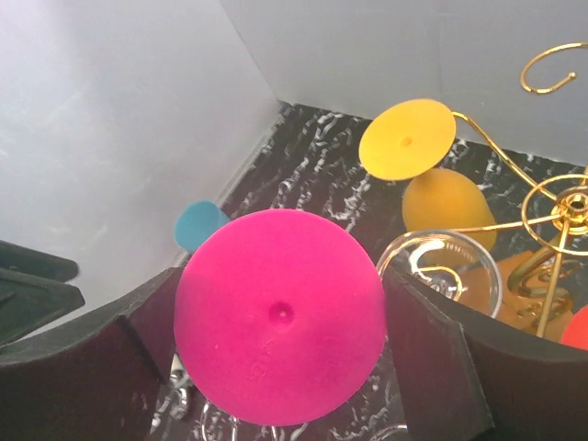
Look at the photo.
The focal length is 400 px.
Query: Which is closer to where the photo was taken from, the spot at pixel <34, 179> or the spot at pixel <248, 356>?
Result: The spot at pixel <248, 356>
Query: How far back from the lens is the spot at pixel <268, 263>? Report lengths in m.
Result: 0.142 meters
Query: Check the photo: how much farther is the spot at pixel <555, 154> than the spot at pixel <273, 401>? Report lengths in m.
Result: 0.452 meters
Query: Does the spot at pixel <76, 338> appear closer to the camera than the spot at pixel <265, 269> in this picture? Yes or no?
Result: Yes
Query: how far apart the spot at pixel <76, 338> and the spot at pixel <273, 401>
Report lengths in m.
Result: 0.078 meters
